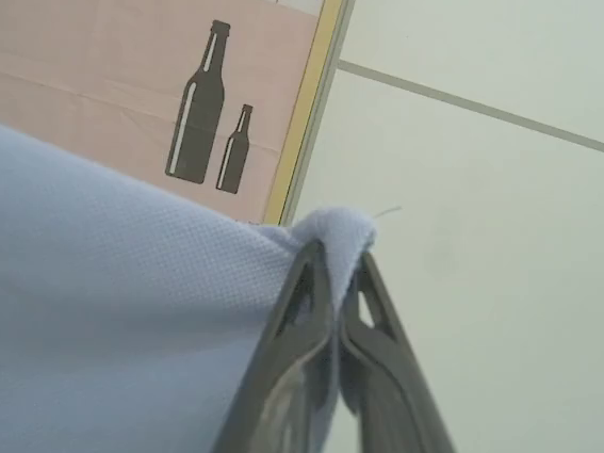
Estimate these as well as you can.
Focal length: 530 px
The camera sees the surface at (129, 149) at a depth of 0.611 m.
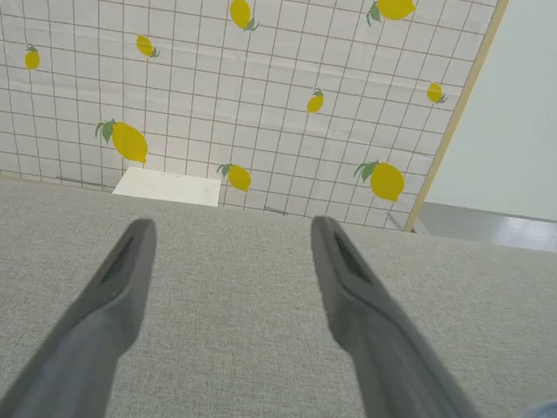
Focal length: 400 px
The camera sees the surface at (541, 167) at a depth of 1.161 m.
